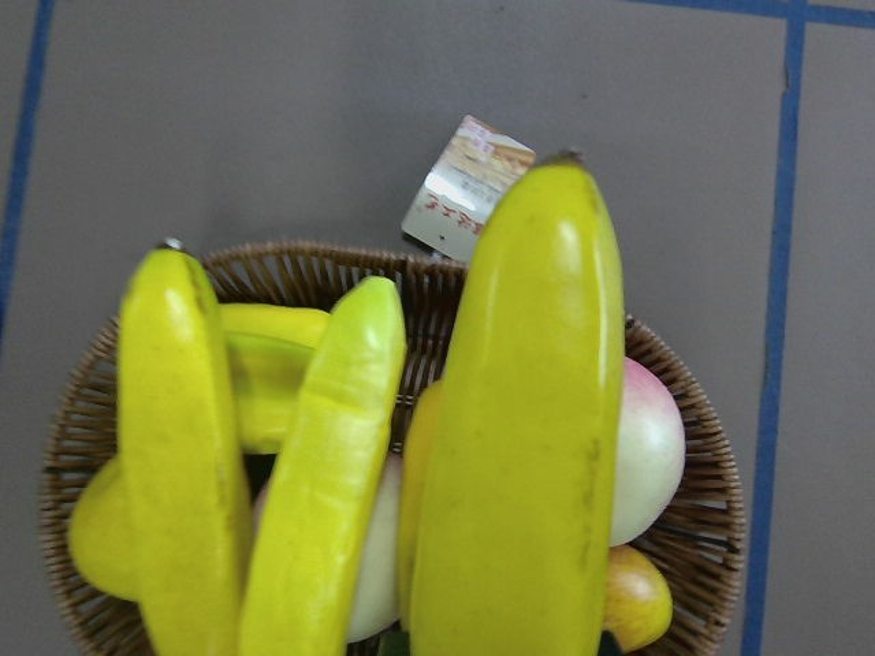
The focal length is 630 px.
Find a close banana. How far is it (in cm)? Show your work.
Location: (517, 495)
Endpoints: (442, 401), (617, 416)
Size in the image = sqrt((617 - 442)**2 + (416 - 401)**2) = 176 px
Real size ~ 3.9 cm
Distance from the camera = focal length * real size / size in the image = 630 * 3.9 / 176 = 14.0 cm
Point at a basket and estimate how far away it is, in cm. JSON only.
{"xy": [693, 543], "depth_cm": 29.3}
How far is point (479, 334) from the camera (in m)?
0.142
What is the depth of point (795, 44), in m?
0.339
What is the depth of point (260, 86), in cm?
33.9
